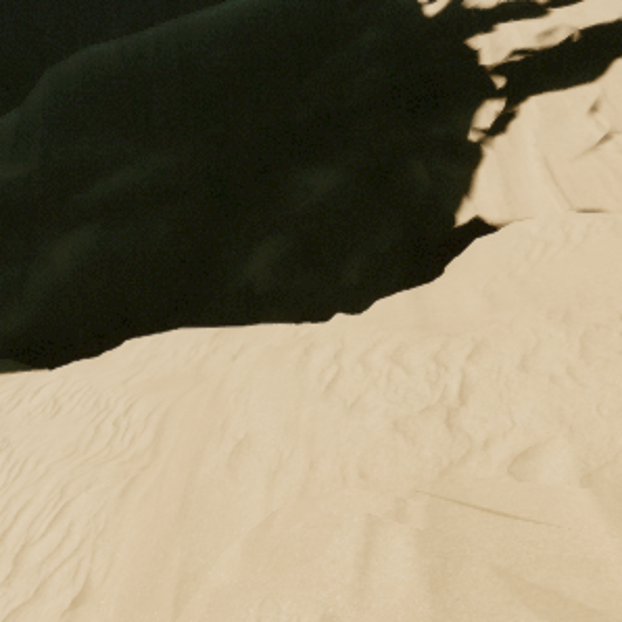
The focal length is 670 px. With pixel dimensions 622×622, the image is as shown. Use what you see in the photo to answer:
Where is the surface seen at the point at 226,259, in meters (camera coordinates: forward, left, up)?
(14.37, 1.79, 1.18)

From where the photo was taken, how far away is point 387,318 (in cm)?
726

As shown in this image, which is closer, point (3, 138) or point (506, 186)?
point (506, 186)

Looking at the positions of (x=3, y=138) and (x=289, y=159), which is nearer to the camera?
(x=289, y=159)

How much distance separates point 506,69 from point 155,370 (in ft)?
29.7

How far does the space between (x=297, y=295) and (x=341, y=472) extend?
850cm

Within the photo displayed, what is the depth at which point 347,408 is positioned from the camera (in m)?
5.70

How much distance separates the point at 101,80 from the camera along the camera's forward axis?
53.7 ft

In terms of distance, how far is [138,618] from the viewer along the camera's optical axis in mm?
5503

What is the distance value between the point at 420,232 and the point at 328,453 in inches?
337

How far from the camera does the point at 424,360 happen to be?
5.88m

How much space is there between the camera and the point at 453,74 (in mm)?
13411

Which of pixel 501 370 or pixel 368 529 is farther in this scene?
pixel 501 370

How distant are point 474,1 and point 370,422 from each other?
1115 cm

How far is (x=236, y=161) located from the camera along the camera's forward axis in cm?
1514

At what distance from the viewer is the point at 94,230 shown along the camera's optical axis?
14.8 m

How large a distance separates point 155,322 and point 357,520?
11275 millimetres

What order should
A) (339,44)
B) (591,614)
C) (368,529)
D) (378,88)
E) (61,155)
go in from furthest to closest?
(61,155) > (339,44) > (378,88) > (368,529) > (591,614)

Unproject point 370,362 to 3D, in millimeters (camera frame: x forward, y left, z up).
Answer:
(6212, -554, -423)

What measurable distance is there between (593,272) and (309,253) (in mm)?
8170

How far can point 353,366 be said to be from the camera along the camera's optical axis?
6266 mm

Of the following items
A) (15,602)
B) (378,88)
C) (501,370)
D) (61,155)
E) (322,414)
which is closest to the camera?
(501,370)

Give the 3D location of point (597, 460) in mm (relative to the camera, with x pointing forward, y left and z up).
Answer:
(4189, -1753, -874)
